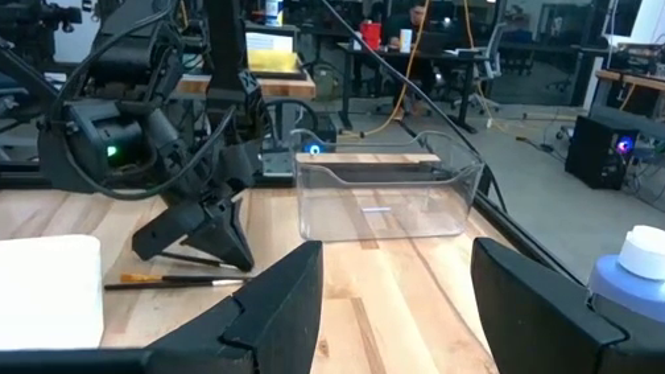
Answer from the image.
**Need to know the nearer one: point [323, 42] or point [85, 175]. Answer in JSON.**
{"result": "point [85, 175]"}

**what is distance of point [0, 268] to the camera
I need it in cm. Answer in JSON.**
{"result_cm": 39.9}

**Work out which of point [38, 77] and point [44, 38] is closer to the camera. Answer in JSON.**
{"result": "point [38, 77]"}

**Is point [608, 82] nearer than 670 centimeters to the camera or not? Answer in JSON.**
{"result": true}

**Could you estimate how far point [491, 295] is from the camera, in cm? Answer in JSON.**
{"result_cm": 9.1}

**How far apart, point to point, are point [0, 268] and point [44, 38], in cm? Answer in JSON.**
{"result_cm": 175.3}

